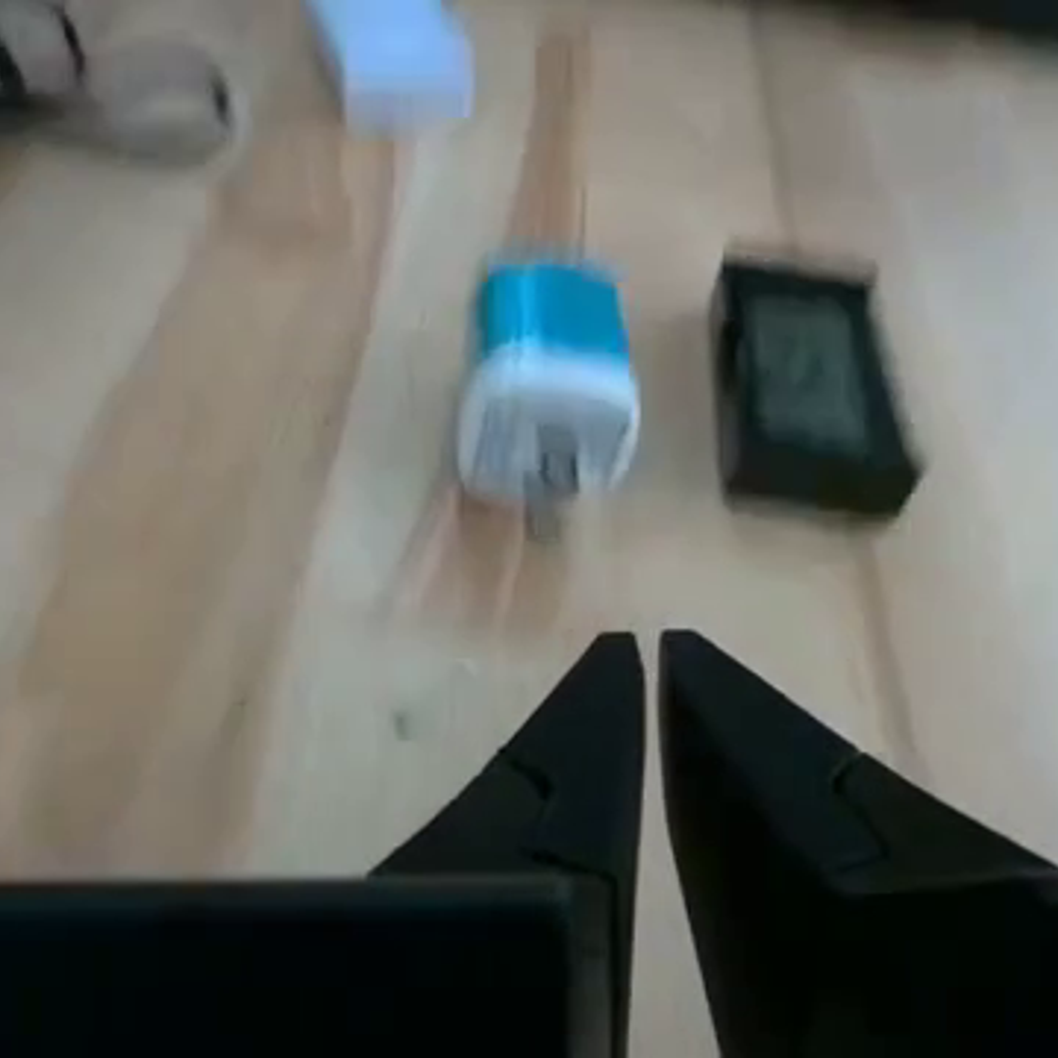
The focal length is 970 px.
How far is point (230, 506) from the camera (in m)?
0.165
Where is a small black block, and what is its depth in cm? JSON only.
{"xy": [815, 386], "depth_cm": 19.0}
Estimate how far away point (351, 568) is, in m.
0.161
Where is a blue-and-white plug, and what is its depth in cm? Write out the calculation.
Location: (545, 377)
Edge pixels: (468, 377), (633, 377)
Apparent size = 633 - 468 = 165 px
Physical size ~ 2.8 cm
Distance from the camera = focal length * physical size / apparent size = 970 * 2.8 / 165 = 16.5 cm
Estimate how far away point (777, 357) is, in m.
0.194
